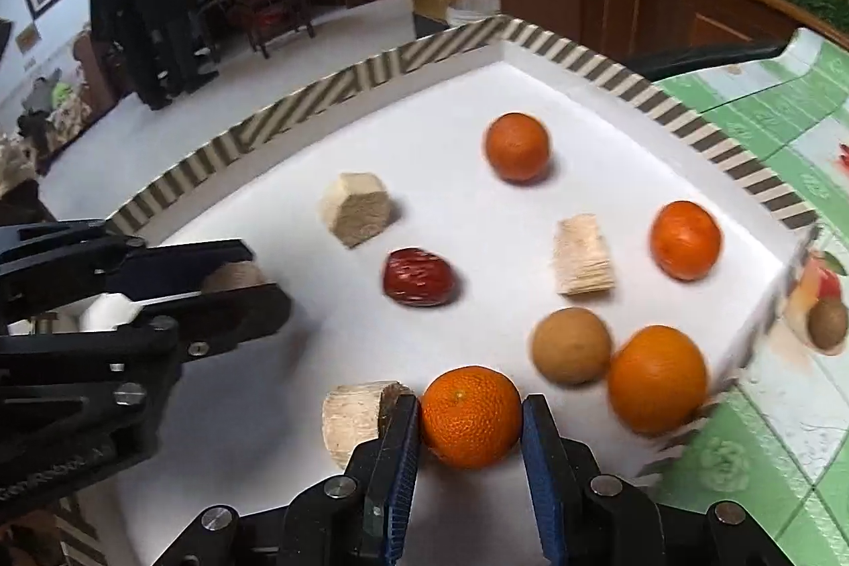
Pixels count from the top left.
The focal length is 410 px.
The real width of the red date at (x=417, y=276) is roughly 26 mm.
Along the camera's viewing axis, the red date at (x=417, y=276) is 146 mm out.
